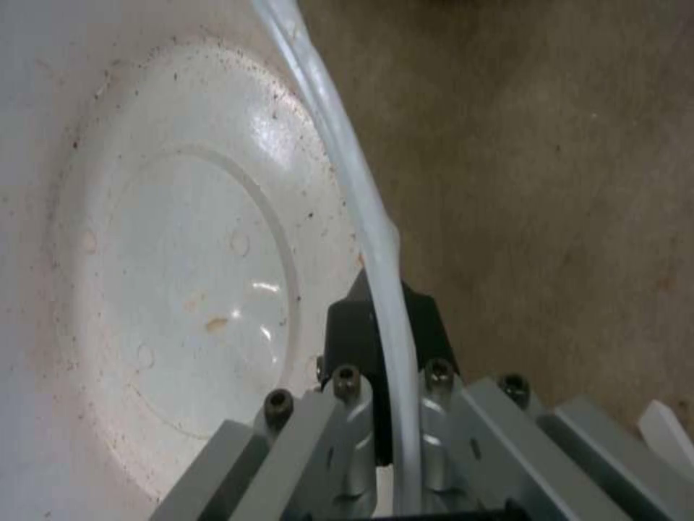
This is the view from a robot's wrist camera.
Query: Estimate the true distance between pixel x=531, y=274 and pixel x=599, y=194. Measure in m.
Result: Approximately 0.15 m.
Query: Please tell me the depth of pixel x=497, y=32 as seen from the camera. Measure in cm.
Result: Around 63 cm.
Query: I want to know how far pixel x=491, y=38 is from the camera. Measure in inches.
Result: 25 in, roughly.
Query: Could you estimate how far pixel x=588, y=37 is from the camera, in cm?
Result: The depth is 59 cm.
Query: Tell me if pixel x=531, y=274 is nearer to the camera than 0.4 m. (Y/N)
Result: N
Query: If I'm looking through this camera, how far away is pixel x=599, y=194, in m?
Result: 0.62 m, roughly.
